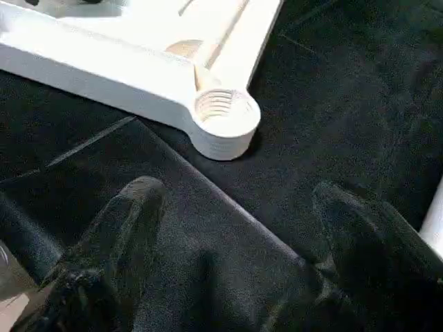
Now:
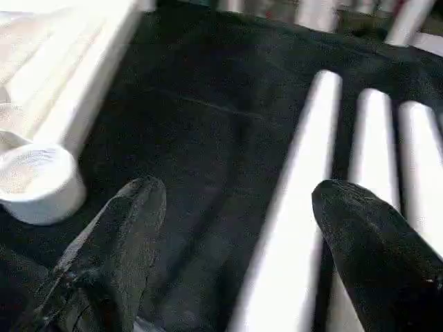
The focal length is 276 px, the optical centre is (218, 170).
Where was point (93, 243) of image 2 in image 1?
on the gripper
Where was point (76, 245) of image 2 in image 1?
on the gripper
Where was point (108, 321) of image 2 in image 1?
on the gripper
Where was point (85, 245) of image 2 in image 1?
on the gripper
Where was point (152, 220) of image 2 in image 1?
on the gripper
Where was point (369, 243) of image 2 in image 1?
on the gripper
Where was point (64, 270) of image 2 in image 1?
on the gripper
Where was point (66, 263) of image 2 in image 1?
on the gripper
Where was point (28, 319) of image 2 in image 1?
on the gripper
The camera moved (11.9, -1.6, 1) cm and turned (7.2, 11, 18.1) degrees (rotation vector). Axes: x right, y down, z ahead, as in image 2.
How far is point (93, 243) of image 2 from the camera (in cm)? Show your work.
Same point in image 1: it moves with the camera, so can't triangulate
Estimated depth ≈ 6.5 cm
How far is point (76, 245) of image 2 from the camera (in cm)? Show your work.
Same point in image 1: it moves with the camera, so can't triangulate
Estimated depth ≈ 6.5 cm
